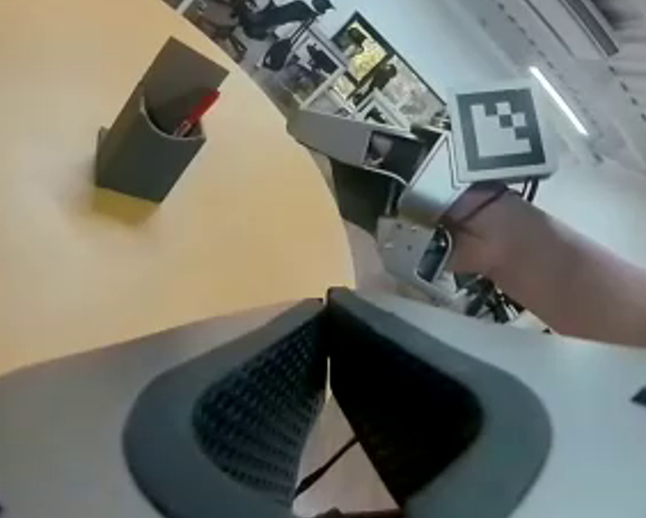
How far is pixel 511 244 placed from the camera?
20.8cm

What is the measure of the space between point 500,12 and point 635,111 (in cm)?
212.1

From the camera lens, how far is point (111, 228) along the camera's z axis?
11.90 inches

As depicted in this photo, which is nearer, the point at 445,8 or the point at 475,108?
the point at 475,108

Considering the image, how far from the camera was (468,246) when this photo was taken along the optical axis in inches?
8.87

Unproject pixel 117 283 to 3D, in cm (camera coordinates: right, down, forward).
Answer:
(-17.4, 3.0, 28.3)

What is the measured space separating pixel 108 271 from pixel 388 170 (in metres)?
0.246

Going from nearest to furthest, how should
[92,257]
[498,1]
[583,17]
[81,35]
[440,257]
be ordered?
1. [440,257]
2. [92,257]
3. [81,35]
4. [583,17]
5. [498,1]

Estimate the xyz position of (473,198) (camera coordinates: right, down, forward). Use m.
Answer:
(0.096, -0.034, 0.209)

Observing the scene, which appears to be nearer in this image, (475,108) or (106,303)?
(475,108)

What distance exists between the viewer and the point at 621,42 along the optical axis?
6.986ft

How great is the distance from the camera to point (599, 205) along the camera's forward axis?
3.747m

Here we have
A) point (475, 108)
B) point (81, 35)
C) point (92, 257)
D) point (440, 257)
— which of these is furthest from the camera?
point (81, 35)

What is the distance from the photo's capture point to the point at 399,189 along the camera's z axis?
22.7 centimetres

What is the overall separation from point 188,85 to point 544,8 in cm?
357.8

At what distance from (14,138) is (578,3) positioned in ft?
11.343

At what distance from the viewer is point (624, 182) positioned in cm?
355.7

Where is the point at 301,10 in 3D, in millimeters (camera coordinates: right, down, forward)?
(-187, -2017, 2324)

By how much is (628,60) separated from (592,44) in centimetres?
60.7

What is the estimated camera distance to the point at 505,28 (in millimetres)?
3469

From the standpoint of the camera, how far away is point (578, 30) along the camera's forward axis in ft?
6.945

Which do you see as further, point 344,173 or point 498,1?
point 498,1

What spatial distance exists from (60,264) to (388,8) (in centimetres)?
489.8
